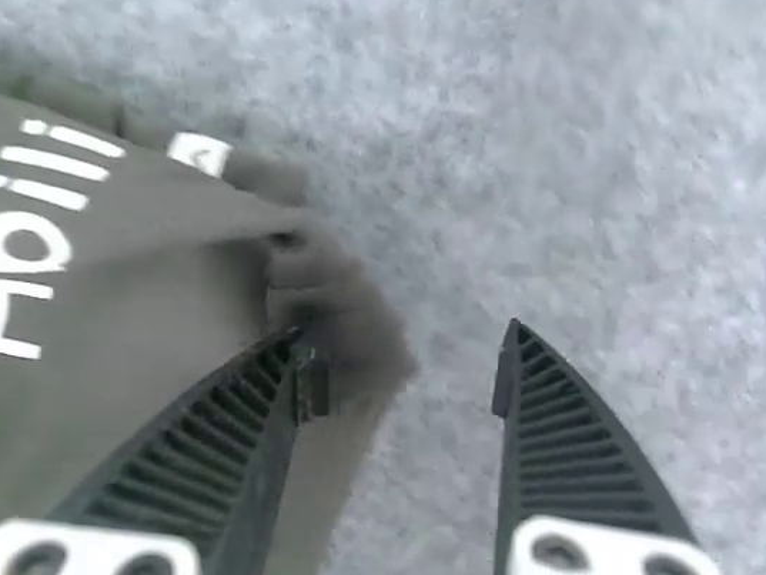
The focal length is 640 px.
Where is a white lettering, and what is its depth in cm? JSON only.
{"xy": [10, 261], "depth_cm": 12.8}
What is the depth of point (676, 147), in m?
0.170
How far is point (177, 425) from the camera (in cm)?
9.3
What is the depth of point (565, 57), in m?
0.162
